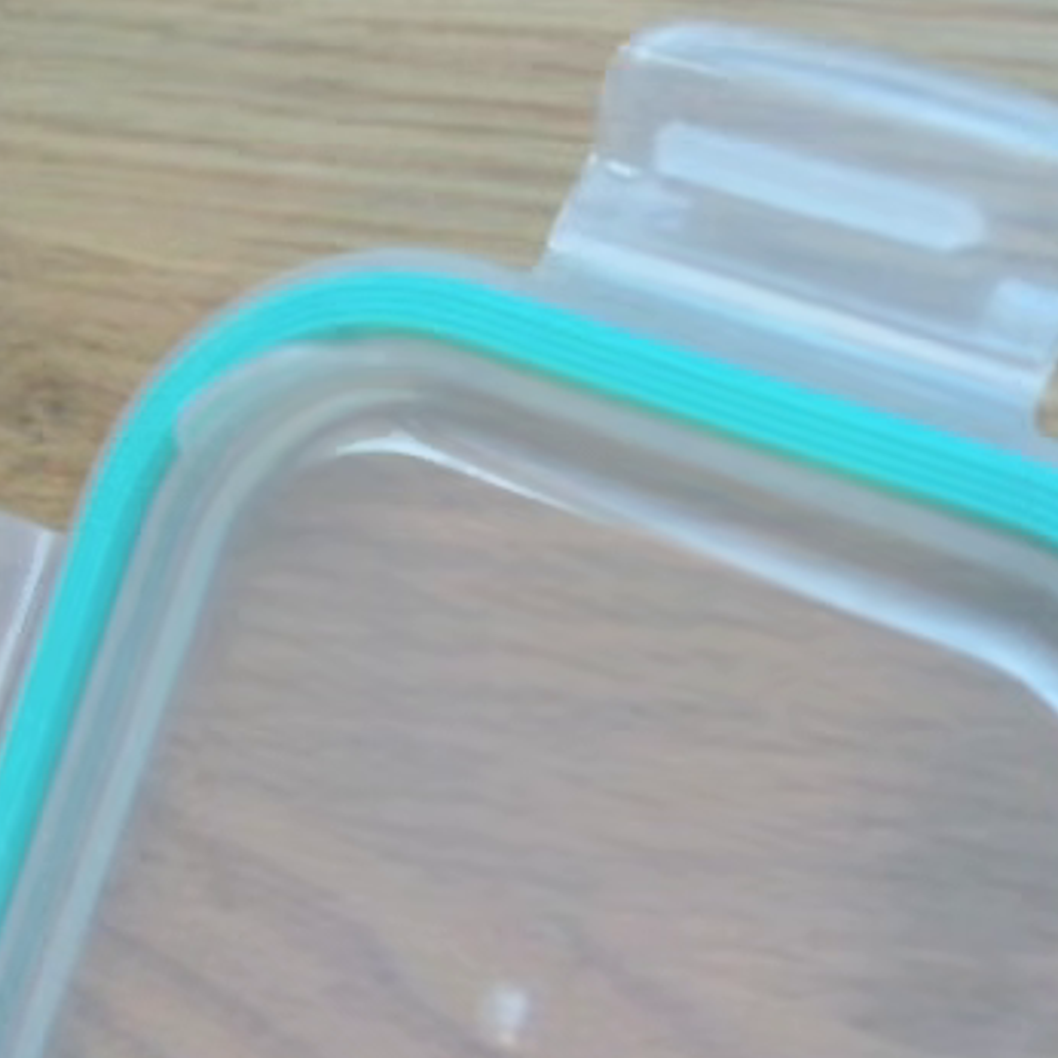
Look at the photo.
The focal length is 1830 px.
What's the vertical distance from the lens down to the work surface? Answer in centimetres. 15.7cm.
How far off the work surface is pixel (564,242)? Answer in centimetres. 0.0cm.
